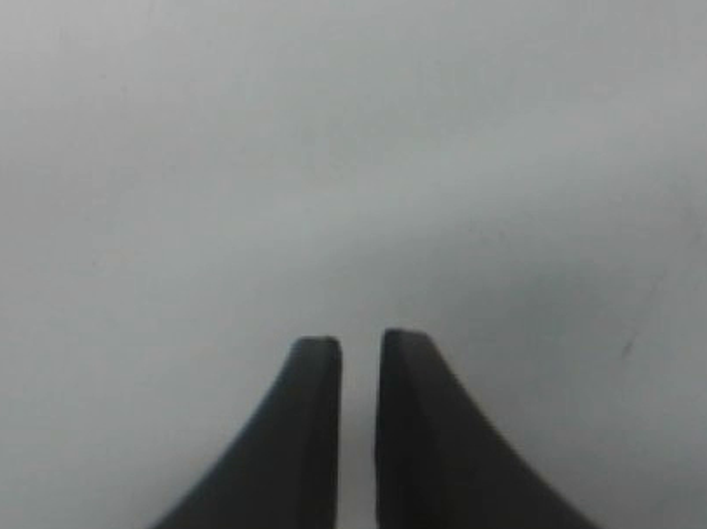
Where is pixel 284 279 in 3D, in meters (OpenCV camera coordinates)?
(-0.018, 0.004, 0.233)

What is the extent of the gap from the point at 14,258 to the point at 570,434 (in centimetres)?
15.6

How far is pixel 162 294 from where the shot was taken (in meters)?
0.23

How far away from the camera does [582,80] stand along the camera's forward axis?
8.97 inches

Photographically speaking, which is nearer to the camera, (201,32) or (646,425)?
(201,32)

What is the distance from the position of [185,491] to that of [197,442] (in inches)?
0.55

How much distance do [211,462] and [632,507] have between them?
0.12 m

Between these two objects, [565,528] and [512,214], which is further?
[512,214]

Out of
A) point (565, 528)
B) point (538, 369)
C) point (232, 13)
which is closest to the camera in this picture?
point (565, 528)

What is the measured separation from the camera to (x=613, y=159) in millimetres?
232

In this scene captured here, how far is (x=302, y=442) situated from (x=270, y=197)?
0.14 metres

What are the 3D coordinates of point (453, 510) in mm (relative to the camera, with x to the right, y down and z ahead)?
(9, 21, 78)

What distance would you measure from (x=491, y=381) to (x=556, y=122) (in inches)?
2.85

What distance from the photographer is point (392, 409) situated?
0.335 feet

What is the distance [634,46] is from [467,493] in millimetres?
178

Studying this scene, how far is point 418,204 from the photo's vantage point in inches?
9.11

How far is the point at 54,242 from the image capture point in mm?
228

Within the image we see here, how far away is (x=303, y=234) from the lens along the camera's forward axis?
0.23 m

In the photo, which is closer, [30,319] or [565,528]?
[565,528]

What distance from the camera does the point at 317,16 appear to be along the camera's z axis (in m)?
0.22

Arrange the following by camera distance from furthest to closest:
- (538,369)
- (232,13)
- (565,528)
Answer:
(538,369), (232,13), (565,528)

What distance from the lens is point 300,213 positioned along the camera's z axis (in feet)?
0.75

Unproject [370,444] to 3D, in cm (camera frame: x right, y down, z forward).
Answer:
(0.5, 4.8, 24.3)
